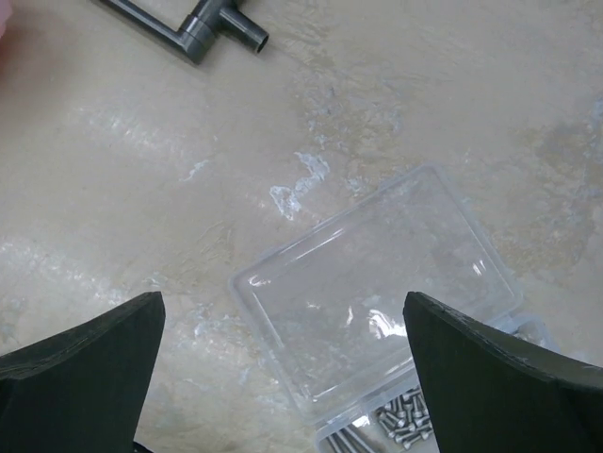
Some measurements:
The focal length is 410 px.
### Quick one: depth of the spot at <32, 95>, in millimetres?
347

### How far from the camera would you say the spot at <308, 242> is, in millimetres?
350

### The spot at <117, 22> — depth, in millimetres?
350

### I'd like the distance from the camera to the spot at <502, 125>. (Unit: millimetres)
357

